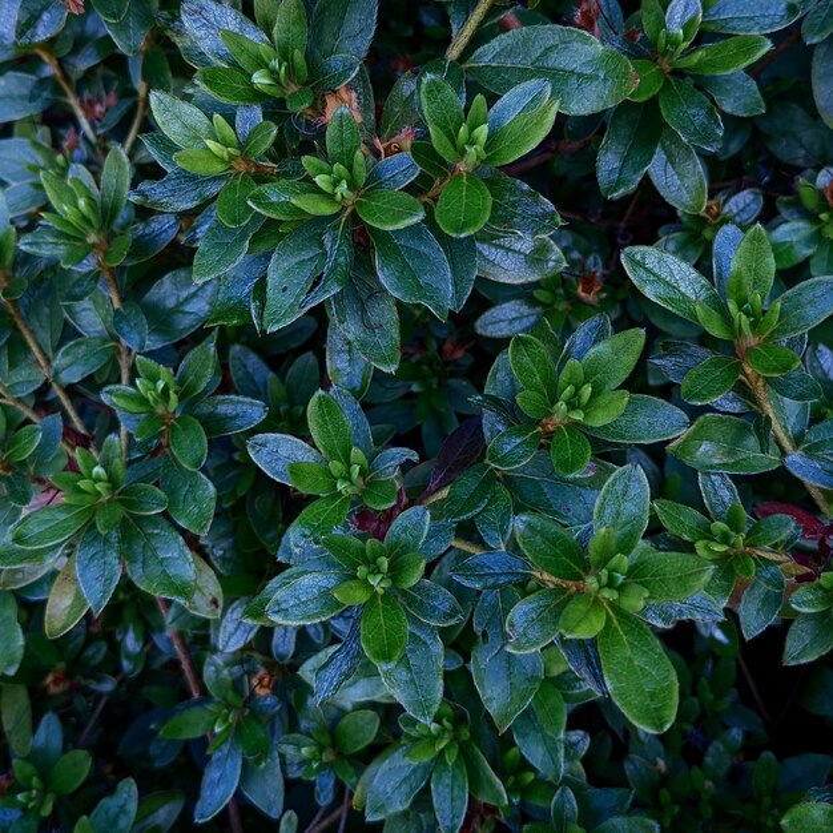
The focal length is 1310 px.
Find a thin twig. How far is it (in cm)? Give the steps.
Position in the image: (120, 347)
Edge pixels: (99, 252), (125, 457)
Size in pixels = sqrt((125 - 99)^2 + (457 - 252)^2) = 207 px
Actual size: about 5.4 cm
Depth = focal length * actual size / size in pixels = 1310 * 5.4 / 207 = 34.2 cm
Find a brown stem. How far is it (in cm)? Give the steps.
Position in the image: (193, 692)
Edge pixels: (159, 596), (241, 831)
Size in pixels = sqrt((241 - 159)^2 + (831 - 596)^2) = 249 px
Actual size: about 7.0 cm
Depth = focal length * actual size / size in pixels = 1310 * 7.0 / 249 = 36.8 cm
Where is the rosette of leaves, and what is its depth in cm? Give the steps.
Position in the image: (599, 594)
Edge pixels: (538, 516), (676, 708)
Size in pixels = sqrt((676 - 538)^2 + (708 - 516)^2) = 236 px
Actual size: about 5.0 cm
Depth = focal length * actual size / size in pixels = 1310 * 5.0 / 236 = 27.8 cm
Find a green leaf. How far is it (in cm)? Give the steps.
Position in the image: (556, 65)
Edge pixels: (475, 51), (636, 81)
Size in pixels = sqrt((636 - 475)^2 + (81 - 51)^2) = 164 px
Actual size: about 3.8 cm
Depth = focal length * actual size / size in pixels = 1310 * 3.8 / 164 = 30.4 cm
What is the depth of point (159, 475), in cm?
32.7
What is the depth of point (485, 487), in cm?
30.5
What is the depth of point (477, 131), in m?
0.28
